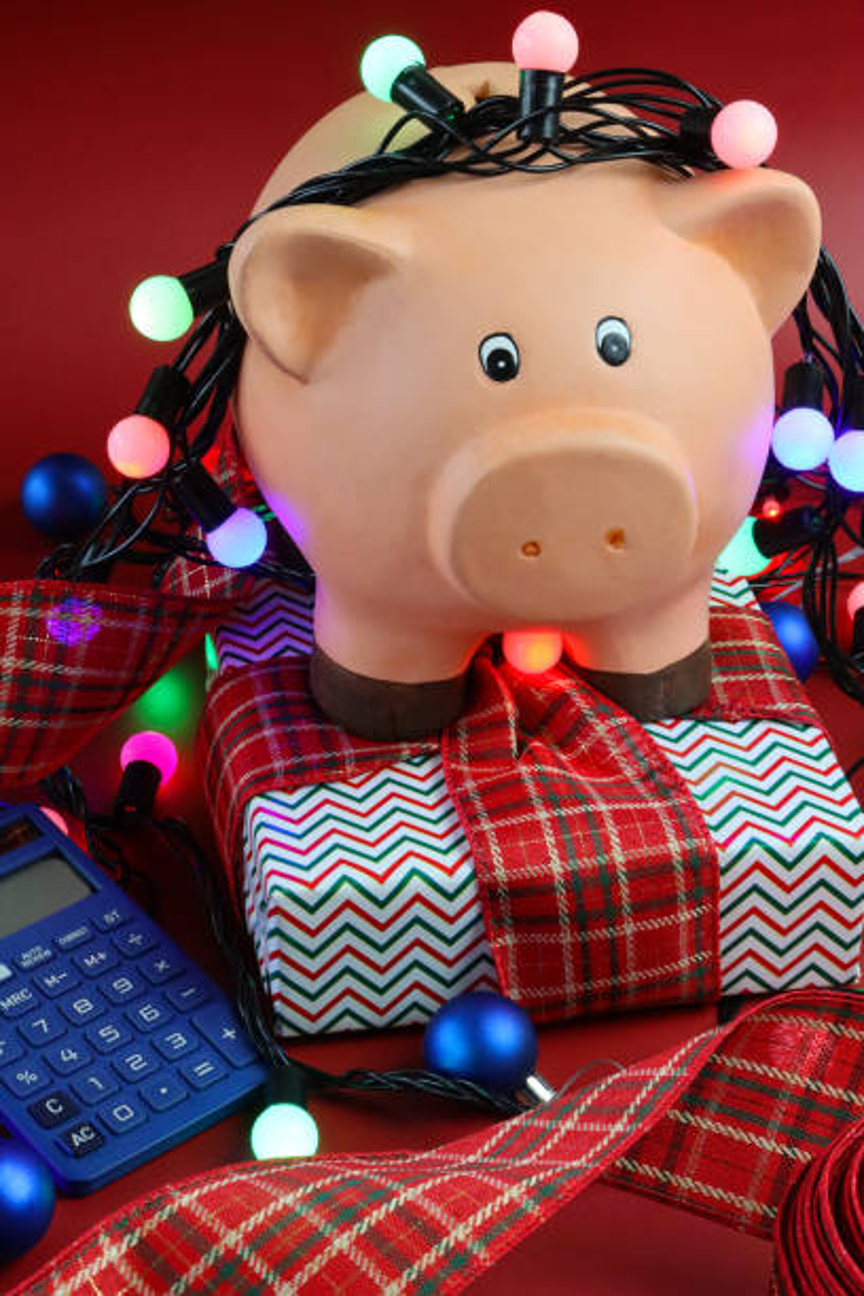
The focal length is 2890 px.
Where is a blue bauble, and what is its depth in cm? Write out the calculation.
Location: (481, 1040)
Opposite edges: (426, 1028), (536, 1055)
Size in pixels = √((536 - 426)² + (1055 - 1028)²) = 113 px
Real size ≈ 3.2 cm
Distance from the camera = focal length × real size / size in pixels = 2890 × 3.2 / 113 = 81.8 cm
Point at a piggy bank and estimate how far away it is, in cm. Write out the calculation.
Location: (509, 407)
Opposite edges: (369, 731), (623, 166)
Size in pixels = √((623 - 369)² + (731 - 166)²) = 619 px
Real size ≈ 17.7 cm
Distance from the camera = focal length × real size / size in pixels = 2890 × 17.7 / 619 = 82.6 cm
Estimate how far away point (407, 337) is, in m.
0.817
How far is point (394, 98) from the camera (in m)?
0.852
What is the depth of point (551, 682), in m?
0.910
